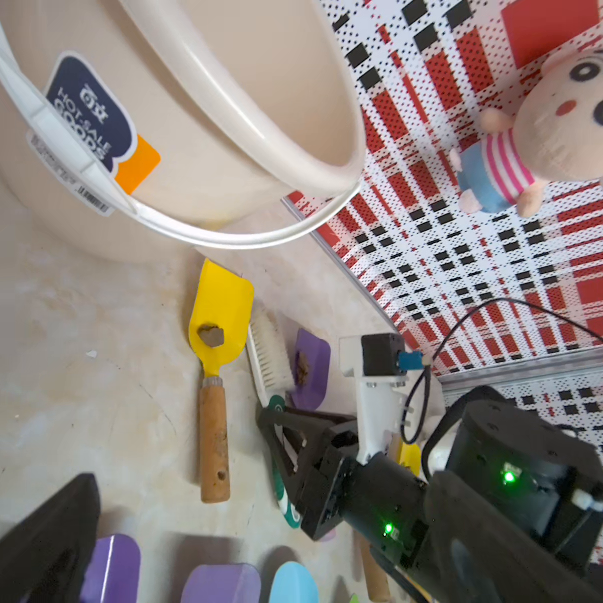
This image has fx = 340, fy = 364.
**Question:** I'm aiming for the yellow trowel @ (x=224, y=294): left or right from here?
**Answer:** left

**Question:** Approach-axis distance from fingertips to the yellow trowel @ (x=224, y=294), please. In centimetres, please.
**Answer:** 23.9 cm

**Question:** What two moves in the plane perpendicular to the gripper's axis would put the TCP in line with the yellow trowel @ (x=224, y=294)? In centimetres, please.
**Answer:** 3.6 cm to the left, then 6.1 cm down

